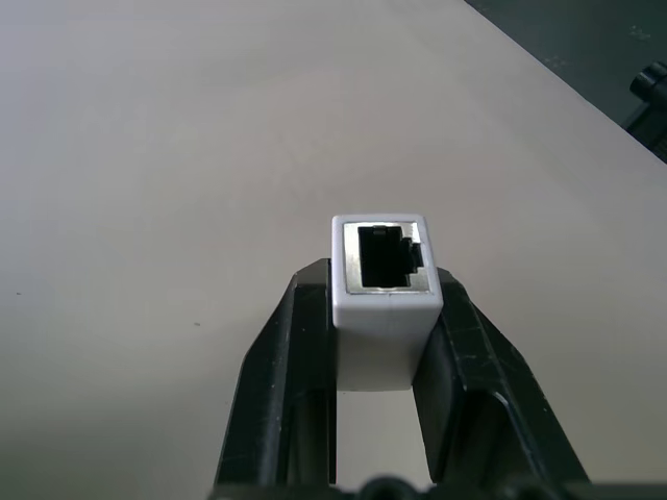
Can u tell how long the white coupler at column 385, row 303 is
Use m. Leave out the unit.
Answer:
0.035
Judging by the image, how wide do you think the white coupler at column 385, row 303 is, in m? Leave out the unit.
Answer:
0.018
